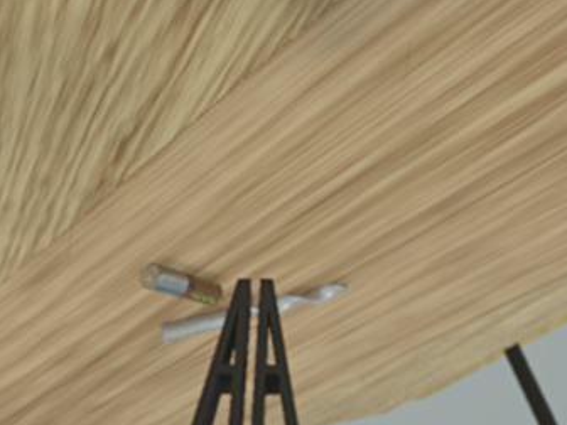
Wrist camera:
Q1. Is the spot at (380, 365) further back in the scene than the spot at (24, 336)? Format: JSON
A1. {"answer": true}

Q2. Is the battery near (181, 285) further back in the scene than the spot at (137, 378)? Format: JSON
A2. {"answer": false}

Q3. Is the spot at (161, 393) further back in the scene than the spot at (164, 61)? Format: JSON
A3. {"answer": true}

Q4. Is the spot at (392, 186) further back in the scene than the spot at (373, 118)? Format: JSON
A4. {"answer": true}

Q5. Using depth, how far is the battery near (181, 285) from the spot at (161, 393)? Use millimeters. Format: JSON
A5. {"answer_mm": 190}

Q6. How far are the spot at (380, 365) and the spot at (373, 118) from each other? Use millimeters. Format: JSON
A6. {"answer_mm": 376}

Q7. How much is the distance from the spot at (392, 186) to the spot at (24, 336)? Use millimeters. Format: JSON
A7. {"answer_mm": 171}

